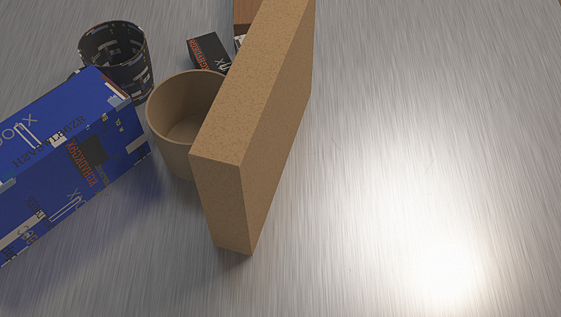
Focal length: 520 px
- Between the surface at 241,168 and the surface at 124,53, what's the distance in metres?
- Approx. 0.339 m
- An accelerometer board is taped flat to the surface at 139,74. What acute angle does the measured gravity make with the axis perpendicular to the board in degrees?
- Approx. 86°
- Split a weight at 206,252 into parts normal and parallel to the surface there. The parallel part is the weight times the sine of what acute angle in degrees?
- Approx. 0°
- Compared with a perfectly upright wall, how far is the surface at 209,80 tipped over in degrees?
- Approx. 1°
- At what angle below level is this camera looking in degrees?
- Approx. 56°
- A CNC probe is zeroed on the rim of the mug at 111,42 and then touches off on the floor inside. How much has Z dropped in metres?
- Approx. 0.079 m
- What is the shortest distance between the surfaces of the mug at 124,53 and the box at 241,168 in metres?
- Approx. 0.144 m
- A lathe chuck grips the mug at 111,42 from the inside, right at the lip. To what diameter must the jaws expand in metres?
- Approx. 0.074 m
